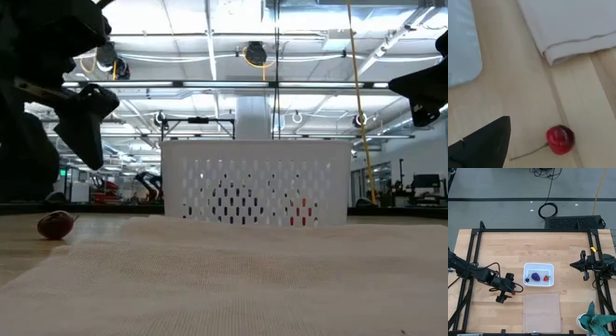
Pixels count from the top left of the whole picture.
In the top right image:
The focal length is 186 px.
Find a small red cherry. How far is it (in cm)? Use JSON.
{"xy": [560, 139], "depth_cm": 14.9}
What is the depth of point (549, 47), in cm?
16.8
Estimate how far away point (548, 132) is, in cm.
15.3
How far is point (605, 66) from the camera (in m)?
0.174
